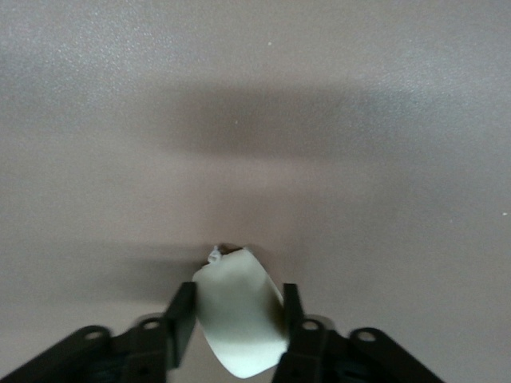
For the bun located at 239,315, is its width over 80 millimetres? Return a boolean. false
